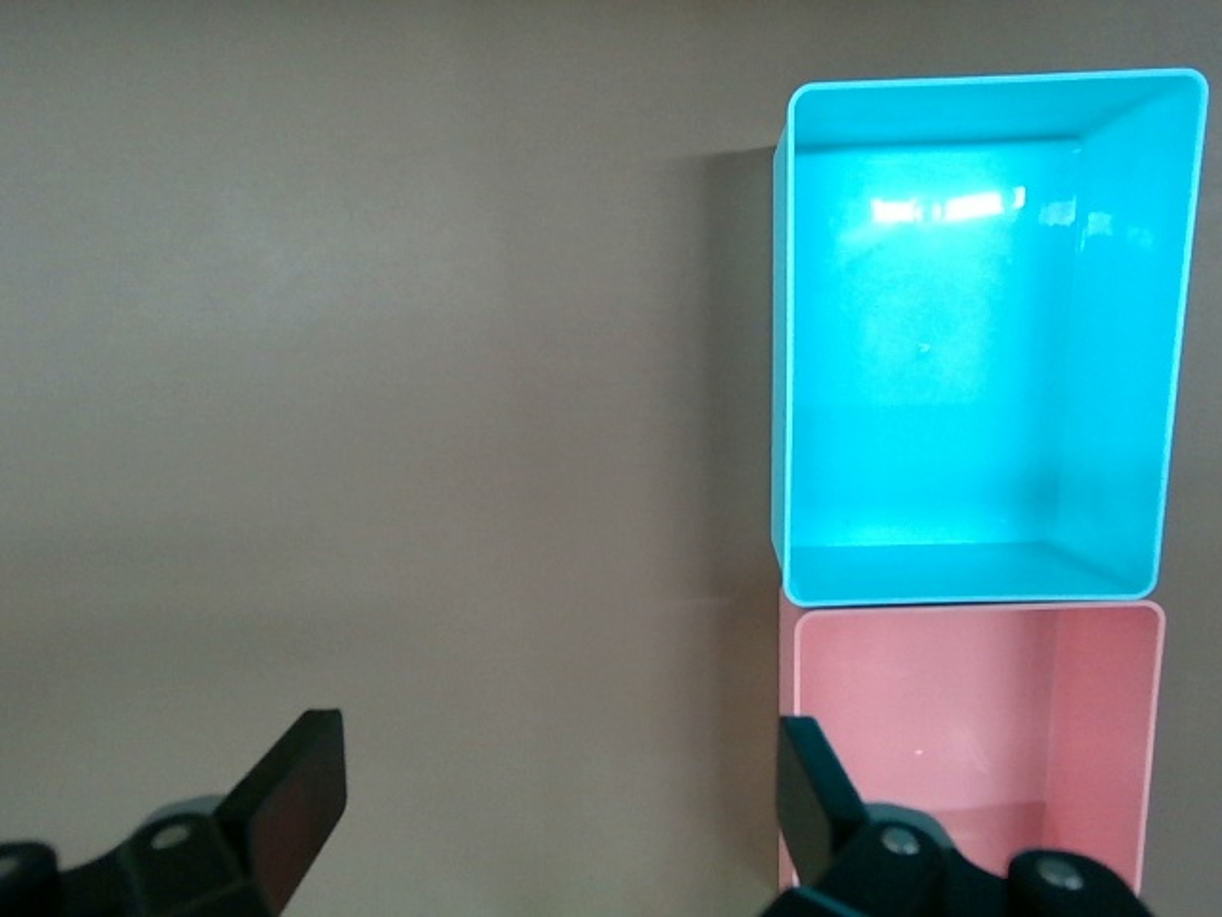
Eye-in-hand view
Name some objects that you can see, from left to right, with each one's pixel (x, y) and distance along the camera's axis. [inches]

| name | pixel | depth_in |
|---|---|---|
| blue plastic bin | [982, 283] | 21.3 |
| pink plastic bin | [1016, 726] | 23.4 |

